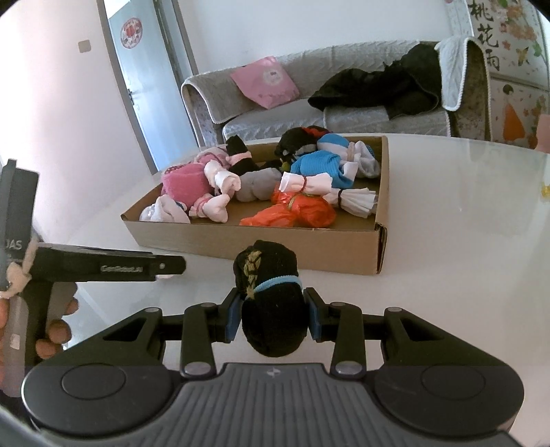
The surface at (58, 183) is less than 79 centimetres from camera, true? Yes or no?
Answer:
no
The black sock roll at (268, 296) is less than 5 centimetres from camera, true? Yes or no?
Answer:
no
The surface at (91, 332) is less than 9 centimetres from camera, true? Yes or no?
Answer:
no
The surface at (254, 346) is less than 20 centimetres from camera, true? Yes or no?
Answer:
yes
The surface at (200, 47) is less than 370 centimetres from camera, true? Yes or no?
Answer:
yes
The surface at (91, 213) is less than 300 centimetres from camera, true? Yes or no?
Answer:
yes
